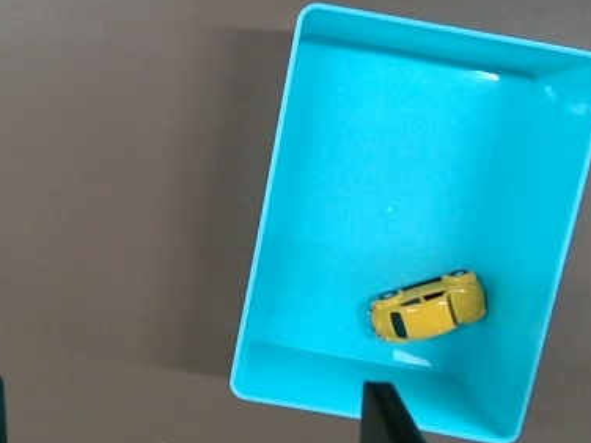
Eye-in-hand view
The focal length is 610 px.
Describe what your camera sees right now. A bright blue rectangular bin sits on a plain brownish surface, casting a shadow to its left. Inside the bin, toward its lower end, is a small yellow toy car. A dark gripper finger pokes in at the bottom edge of the view.
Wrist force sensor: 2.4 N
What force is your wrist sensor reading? My wrist force sensor is reading 2.4 N.
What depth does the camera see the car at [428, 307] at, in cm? ~56.9 centimeters.
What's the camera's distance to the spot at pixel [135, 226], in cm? ~57.5 centimeters.
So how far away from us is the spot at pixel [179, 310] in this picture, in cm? ~59.4 centimeters.
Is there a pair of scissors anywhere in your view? No, there isn't.
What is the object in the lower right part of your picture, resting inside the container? It is a yellow toy car.
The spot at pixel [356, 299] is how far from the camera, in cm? ~60.5 centimeters.
